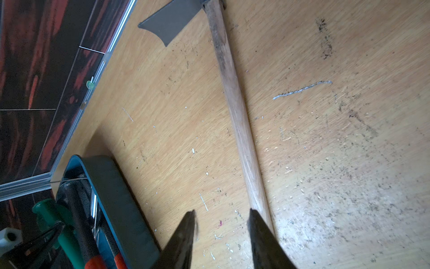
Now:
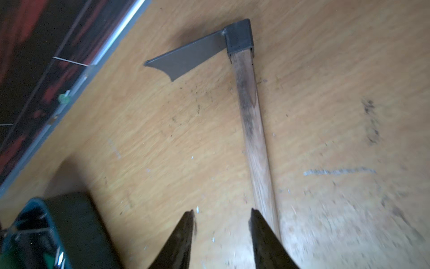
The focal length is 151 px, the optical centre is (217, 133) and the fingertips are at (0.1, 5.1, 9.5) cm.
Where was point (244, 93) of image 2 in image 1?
[216, 35]
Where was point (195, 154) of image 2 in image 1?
[188, 104]
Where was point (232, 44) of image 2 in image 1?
out of view
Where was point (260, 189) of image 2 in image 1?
[237, 120]
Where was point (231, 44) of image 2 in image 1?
out of view
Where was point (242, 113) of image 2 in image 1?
[216, 53]
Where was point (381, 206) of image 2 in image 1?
[339, 111]
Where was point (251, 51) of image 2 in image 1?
[221, 0]
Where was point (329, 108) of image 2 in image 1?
[289, 35]
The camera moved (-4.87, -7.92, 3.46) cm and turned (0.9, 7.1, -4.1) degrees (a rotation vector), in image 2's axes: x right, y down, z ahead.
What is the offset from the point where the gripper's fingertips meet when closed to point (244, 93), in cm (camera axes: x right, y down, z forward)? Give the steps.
In image 1: (216, 35)
Lens distortion: small, but non-square pixels can throw off triangulation
Depth ≈ 17.0 cm
Right of the camera ≈ 3.1 cm
Down from the camera ≈ -4.2 cm
Offset = (right, down, depth) - fingertips = (3.1, -4.2, 17.0) - (0.1, 5.1, 9.5) = (3.0, -9.3, 7.5) cm
Between the fingers? no
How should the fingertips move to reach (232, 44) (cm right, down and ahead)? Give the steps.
In image 1: out of view, so can't triangulate
Depth ≈ 16.9 cm
Right of the camera ≈ 1.7 cm
Down from the camera ≈ -9.3 cm
Offset = (right, down, depth) - fingertips = (1.7, -9.3, 16.9) - (0.1, 5.1, 9.5) = (1.6, -14.4, 7.4) cm
Between the fingers? no
